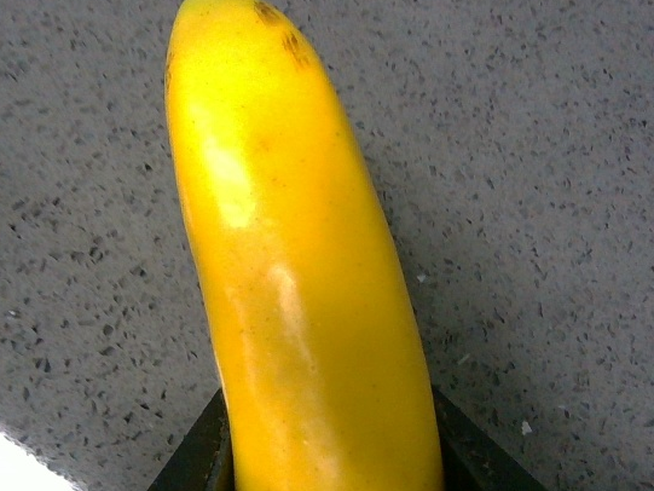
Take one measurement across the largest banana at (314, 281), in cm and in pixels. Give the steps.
True size ≈ 3.3 cm
Edges: (205, 299), (399, 268)
Apparent size = √((399 − 205)² + (299 − 268)²) = 196 px
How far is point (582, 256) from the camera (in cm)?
13.9
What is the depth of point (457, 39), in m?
0.15
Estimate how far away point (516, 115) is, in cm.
14.8
